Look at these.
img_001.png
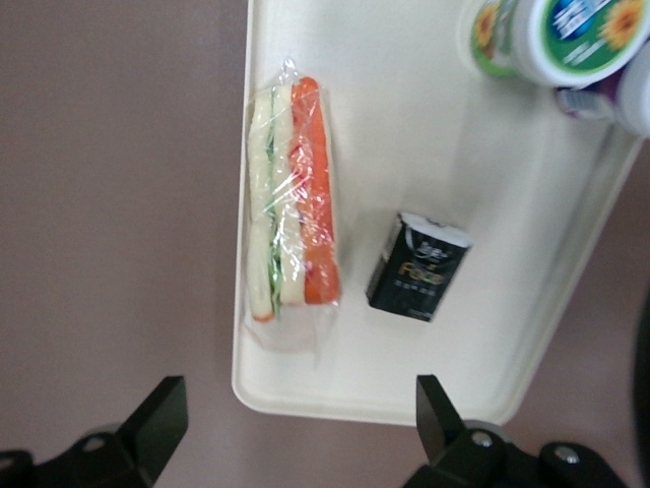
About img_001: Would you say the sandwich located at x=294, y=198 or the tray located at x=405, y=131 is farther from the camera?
The tray.

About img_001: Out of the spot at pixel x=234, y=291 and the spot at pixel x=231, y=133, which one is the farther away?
The spot at pixel x=234, y=291.

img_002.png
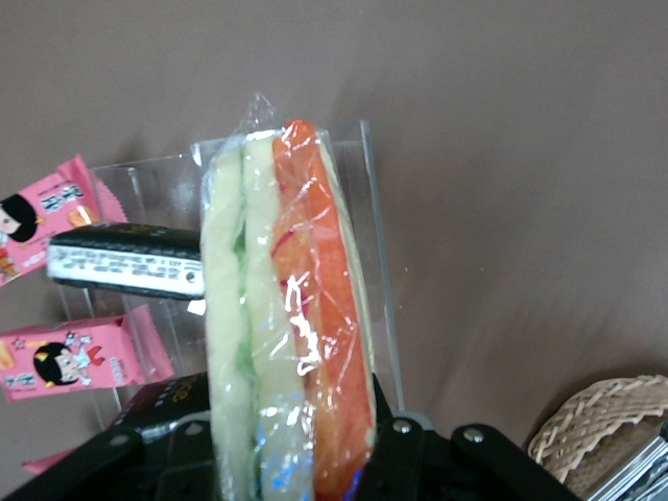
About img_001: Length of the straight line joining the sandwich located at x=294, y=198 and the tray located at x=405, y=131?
10.0 cm.

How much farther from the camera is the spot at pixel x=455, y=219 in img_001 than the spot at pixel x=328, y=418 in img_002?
19.1 cm.

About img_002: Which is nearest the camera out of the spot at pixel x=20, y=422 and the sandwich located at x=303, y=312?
The sandwich located at x=303, y=312.

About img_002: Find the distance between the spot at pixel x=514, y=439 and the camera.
37.4 cm.

